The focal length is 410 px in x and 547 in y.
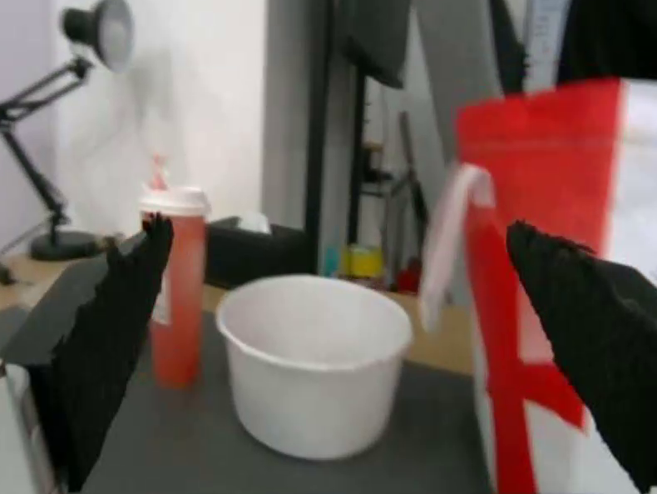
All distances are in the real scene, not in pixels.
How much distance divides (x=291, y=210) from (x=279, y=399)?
2.530 ft

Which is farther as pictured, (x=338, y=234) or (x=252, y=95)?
(x=338, y=234)

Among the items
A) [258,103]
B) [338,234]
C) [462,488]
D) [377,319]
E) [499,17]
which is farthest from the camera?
[499,17]

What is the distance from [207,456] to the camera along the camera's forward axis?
422 millimetres

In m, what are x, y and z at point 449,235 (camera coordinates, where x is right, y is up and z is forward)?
(0.101, 0.007, 0.342)

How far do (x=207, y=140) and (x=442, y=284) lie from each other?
0.81 metres

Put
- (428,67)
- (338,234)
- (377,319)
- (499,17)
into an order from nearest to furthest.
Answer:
(377,319) < (338,234) < (499,17) < (428,67)

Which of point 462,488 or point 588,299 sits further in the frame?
point 462,488

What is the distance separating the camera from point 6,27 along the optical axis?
106.2 cm

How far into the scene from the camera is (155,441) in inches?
17.00

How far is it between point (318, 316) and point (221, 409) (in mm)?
179

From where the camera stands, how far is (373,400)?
432 millimetres

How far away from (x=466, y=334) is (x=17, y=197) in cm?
127.3

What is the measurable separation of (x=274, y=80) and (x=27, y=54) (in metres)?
0.76

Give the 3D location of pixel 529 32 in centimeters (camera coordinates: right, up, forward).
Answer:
(123.1, 98.7, 250.1)

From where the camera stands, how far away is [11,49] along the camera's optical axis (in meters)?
1.08

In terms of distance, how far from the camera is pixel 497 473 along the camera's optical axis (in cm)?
34.0

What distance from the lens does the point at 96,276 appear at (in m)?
0.09

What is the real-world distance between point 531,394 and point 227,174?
0.85 m

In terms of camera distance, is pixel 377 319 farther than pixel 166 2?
No

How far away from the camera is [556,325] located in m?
0.10

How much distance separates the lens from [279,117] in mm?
1043

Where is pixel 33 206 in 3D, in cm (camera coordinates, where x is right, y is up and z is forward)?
(-91.2, 9.4, 118.9)
